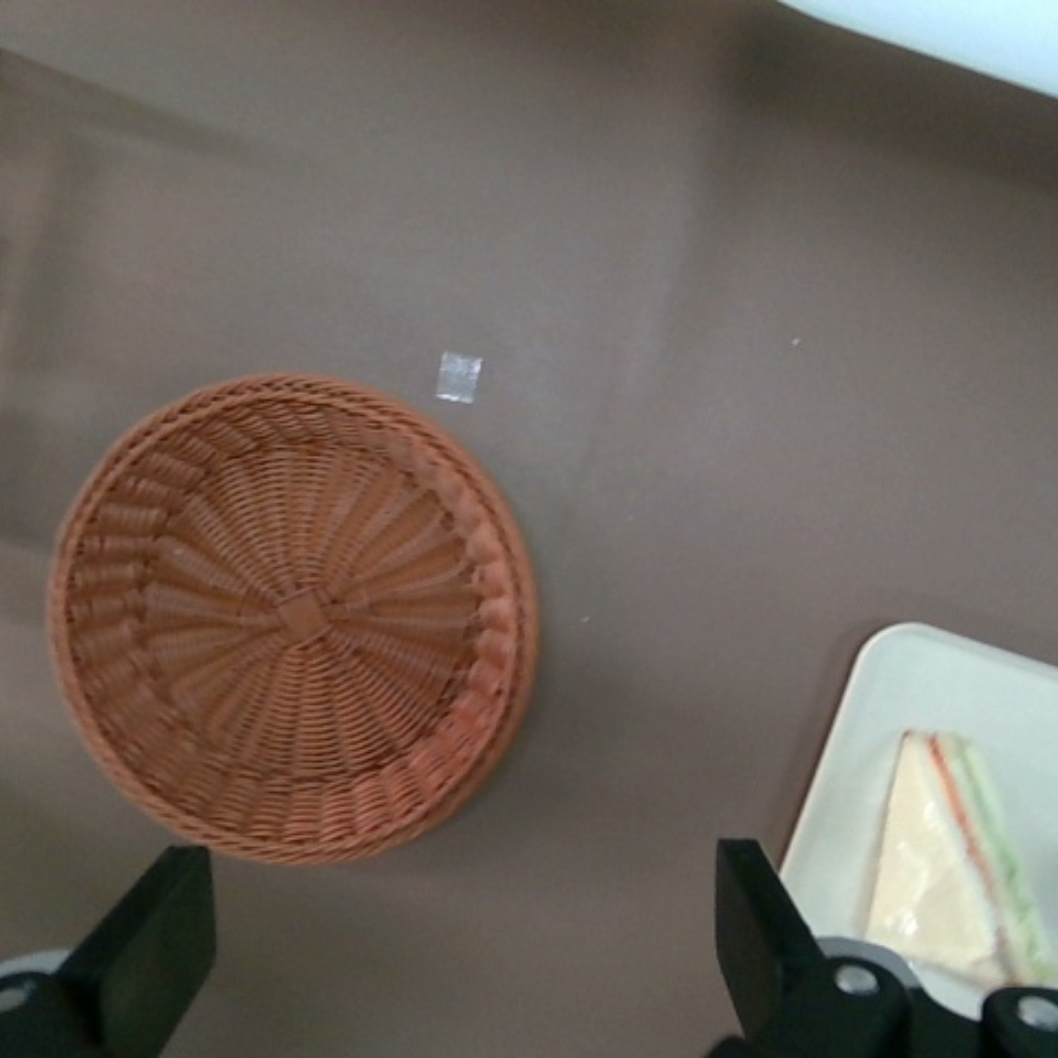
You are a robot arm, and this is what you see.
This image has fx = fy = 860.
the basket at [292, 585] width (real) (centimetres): 29.3
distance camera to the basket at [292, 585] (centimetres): 54.7
